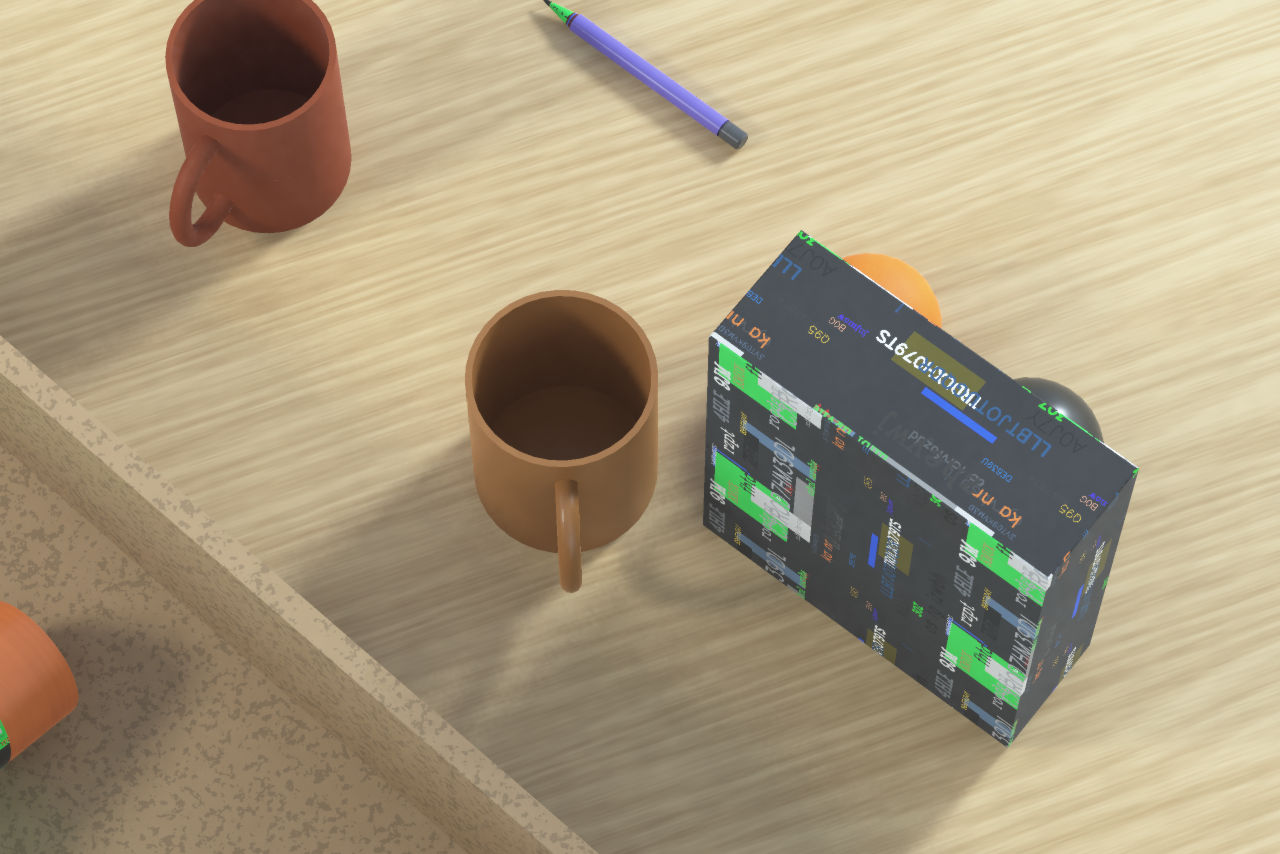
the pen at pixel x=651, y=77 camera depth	6.5 feet
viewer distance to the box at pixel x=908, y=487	5.6 feet
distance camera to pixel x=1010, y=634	5.8 feet
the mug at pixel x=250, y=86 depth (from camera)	6.5 feet
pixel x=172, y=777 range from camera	6.1 feet
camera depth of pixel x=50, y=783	6.1 feet
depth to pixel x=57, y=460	6.1 feet
